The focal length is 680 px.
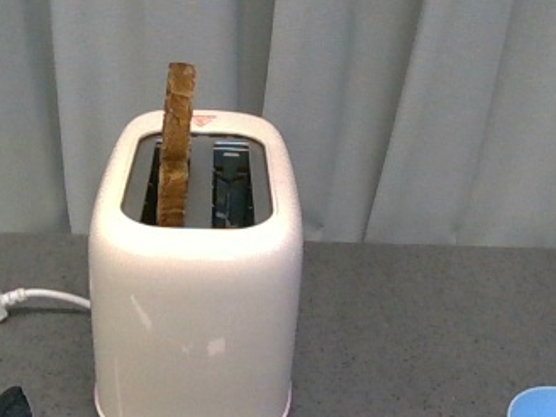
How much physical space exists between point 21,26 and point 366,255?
1.279 ft

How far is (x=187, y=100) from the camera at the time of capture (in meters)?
0.381

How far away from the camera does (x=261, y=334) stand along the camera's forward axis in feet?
1.294

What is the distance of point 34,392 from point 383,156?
39.2 centimetres

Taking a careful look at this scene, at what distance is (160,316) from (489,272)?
415mm

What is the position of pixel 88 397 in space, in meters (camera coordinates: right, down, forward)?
(-0.138, 0.138, 0.477)

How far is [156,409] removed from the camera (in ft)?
1.339

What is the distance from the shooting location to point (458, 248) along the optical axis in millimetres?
727

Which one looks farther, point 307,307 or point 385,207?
point 385,207

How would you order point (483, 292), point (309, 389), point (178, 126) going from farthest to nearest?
point (483, 292)
point (309, 389)
point (178, 126)

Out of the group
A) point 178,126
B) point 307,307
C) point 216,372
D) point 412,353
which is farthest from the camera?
point 307,307

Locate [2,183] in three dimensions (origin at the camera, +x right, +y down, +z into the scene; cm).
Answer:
(-27.3, -2.4, 66.4)

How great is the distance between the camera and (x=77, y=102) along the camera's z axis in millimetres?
632

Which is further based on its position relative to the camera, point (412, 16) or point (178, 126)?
point (412, 16)

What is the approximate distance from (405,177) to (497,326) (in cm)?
16.9

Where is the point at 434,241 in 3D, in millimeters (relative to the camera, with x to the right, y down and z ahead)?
(164, 36, 721)

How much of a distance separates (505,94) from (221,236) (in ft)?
1.287

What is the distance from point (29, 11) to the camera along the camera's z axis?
60.5 cm

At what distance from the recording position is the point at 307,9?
59.8cm

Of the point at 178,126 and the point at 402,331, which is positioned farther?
the point at 402,331

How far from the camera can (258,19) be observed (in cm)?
62.7

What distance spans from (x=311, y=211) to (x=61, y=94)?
267 millimetres

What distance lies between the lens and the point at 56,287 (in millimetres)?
602
